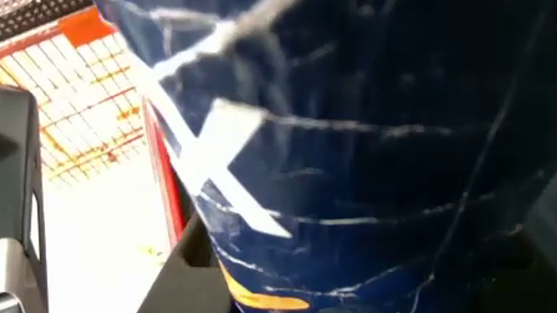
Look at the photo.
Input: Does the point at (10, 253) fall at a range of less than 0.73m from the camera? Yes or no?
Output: Yes
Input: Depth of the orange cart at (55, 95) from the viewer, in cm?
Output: 66.1cm, roughly.
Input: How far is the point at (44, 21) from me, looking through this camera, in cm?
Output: Estimated at 56.8cm.
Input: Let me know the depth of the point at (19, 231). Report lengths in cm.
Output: 36.3cm.
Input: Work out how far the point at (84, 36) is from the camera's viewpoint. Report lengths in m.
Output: 0.601m or so.
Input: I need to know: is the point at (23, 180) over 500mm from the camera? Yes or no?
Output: No
